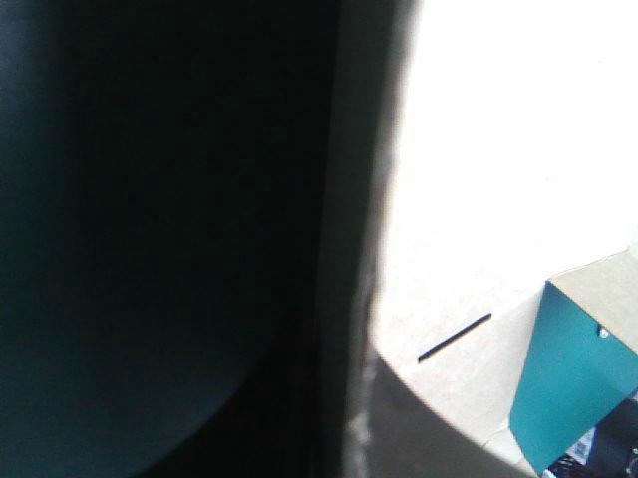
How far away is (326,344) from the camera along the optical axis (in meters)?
0.106

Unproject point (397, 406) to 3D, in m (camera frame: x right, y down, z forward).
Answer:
(0.012, 0.029, 0.075)

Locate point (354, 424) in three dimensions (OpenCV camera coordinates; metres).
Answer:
(0.006, 0.030, 0.072)

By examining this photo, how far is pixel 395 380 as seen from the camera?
0.083m

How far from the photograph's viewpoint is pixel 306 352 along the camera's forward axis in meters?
0.097

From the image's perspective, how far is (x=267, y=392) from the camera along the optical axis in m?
0.080

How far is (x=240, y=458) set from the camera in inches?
2.43

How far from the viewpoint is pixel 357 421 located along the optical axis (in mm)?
72

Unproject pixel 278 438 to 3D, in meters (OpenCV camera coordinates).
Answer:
(-0.005, 0.031, 0.068)

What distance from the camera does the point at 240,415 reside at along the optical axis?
0.073m

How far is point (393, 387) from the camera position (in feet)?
0.266

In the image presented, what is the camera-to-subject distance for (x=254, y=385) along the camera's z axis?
0.082 metres
